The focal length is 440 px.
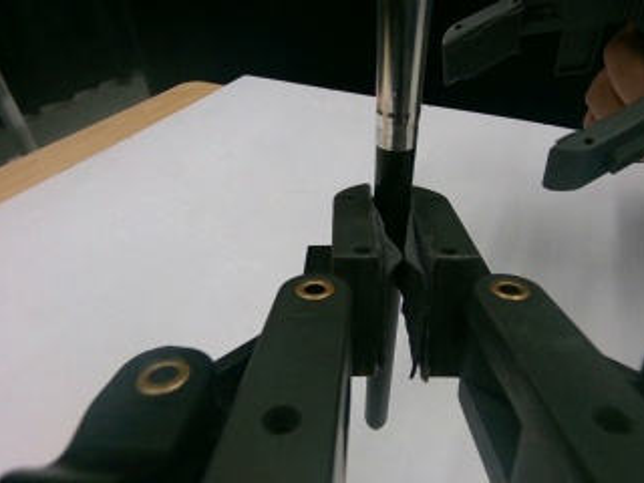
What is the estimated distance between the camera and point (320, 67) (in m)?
0.96

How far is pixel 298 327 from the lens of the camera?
2.64 inches

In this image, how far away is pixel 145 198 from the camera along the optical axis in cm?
36.6

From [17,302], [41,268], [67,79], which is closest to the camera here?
[17,302]

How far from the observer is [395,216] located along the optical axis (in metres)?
0.10

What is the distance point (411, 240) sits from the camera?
9.7 cm

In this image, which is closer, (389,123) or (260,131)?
(389,123)

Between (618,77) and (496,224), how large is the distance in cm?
14.0

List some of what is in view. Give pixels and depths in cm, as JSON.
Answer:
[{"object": "rod", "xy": [395, 151], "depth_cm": 9.1}]

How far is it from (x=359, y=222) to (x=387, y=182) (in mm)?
11

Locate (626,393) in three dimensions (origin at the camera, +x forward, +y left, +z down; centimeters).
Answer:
(5.1, -3.8, 1.9)

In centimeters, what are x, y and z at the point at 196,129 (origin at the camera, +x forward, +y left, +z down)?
(46.5, 12.9, -11.6)

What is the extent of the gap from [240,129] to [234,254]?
20.2 cm

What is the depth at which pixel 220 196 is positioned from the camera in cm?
36.4

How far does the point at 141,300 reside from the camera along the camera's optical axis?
27.6cm

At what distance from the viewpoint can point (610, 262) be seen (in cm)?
28.4

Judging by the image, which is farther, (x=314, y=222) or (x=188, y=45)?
(x=188, y=45)

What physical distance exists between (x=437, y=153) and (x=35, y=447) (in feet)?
1.19
